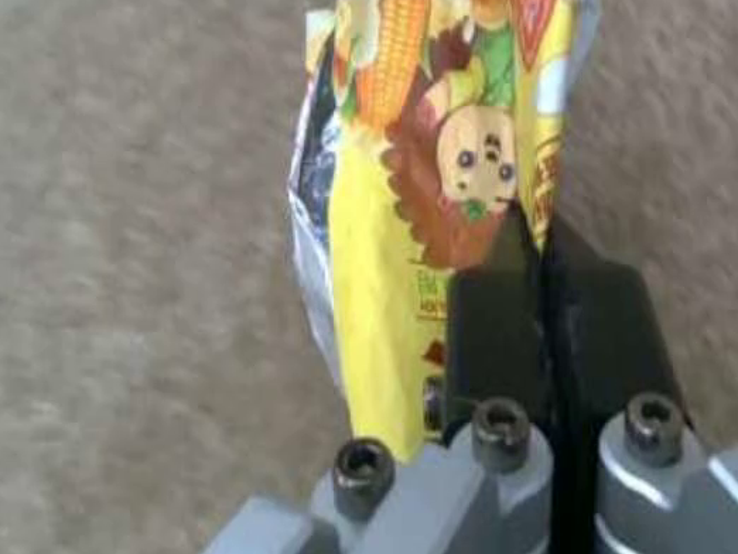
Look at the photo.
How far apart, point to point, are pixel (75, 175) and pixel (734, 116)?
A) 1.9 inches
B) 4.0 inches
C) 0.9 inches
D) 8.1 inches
D
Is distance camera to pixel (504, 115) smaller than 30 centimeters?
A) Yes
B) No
A
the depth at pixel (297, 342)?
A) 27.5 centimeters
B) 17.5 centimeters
B
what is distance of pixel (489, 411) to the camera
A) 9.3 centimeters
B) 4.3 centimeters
A
